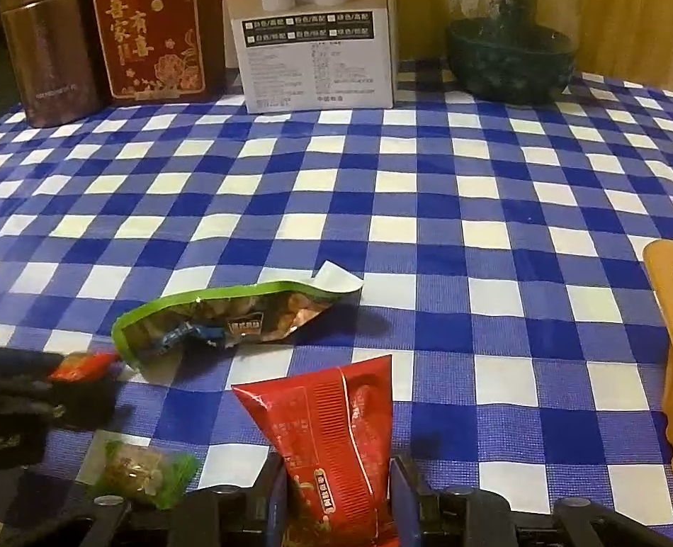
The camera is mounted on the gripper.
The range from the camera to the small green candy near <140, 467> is 0.181 metres.
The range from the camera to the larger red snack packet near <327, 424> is 0.136 metres.
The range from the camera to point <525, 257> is 0.284 metres.
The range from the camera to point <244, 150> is 0.402 metres.
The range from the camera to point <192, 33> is 0.446 metres.
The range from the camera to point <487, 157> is 0.375 metres.
